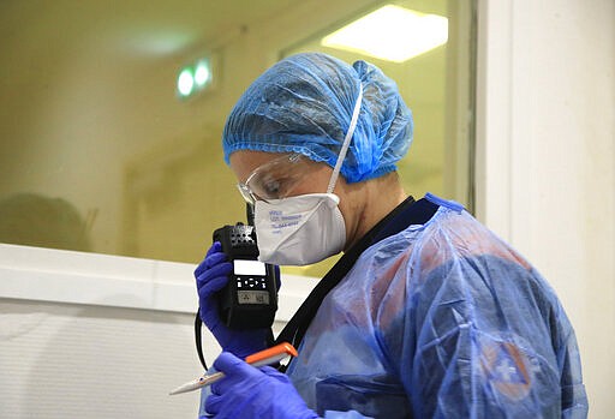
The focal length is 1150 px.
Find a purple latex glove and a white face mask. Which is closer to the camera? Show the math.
Purple latex glove: pixel (254, 393), depth ≈ 123.8 cm
White face mask: pixel (303, 220), depth ≈ 139.3 cm
Depths: 123.8 < 139.3
Closer: purple latex glove
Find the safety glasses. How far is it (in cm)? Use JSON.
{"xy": [275, 178], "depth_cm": 141.2}
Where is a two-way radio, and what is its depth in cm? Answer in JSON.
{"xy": [246, 280], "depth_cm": 156.5}
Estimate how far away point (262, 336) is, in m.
1.613
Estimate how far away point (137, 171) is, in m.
1.861
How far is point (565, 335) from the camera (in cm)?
129.8
